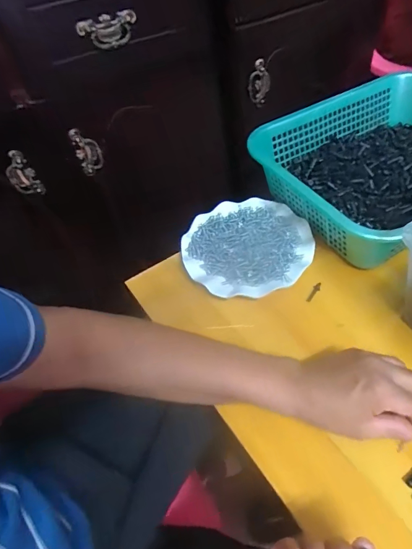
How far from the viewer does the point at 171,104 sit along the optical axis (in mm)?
746

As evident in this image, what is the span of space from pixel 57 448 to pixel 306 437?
285mm

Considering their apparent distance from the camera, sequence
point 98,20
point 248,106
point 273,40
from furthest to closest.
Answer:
point 248,106
point 273,40
point 98,20

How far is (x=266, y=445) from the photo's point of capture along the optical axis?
397mm

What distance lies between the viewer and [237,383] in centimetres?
38.6

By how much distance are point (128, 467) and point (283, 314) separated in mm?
261

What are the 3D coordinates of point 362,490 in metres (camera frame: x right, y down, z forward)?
(0.154, 0.210, 0.355)

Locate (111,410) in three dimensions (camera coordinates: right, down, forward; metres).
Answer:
(-0.108, 0.165, 0.491)

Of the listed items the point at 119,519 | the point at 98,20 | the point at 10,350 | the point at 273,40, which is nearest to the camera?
the point at 10,350

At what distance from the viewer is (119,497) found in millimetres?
468

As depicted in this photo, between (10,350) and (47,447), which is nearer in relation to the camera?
(10,350)

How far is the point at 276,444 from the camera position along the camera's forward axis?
0.396 meters

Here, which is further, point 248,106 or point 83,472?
point 248,106

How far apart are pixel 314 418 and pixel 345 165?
39.5cm

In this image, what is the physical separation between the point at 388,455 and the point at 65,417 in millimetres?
363

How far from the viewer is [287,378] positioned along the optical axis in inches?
15.05

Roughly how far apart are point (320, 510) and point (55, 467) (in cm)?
30.0

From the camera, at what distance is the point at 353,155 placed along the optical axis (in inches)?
23.73

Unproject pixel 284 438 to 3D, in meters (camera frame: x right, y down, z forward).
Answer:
(0.087, 0.173, 0.398)

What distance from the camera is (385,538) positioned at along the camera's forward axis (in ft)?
1.076

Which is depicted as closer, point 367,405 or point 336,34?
point 367,405

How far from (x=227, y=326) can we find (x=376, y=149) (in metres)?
0.392

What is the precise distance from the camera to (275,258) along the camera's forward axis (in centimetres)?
52.8
